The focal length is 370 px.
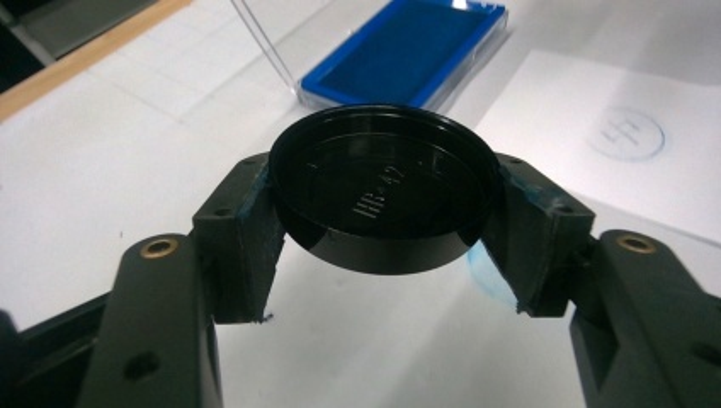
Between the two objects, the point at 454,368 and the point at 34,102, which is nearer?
the point at 454,368

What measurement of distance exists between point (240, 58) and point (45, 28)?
58.27 inches

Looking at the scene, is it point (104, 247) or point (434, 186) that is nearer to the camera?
point (434, 186)

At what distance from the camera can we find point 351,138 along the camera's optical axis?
105mm

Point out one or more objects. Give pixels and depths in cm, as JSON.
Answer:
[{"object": "black round cap", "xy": [386, 181], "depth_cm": 9.9}]

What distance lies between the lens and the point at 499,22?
258 millimetres

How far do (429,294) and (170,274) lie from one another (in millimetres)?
124

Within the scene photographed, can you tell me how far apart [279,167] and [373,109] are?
30 mm

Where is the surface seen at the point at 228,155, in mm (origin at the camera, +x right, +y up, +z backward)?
(-86, 32, -239)

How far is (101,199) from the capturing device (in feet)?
0.77

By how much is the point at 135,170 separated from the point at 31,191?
0.07 metres

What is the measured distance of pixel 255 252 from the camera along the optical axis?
79mm

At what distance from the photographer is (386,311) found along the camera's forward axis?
16.4 cm

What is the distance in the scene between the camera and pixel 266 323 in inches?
6.67

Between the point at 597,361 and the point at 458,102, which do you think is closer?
the point at 597,361

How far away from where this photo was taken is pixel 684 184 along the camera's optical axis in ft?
0.58

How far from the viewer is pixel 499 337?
0.15 meters

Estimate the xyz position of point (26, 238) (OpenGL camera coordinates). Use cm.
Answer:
(-20.4, -2.1, -22.4)
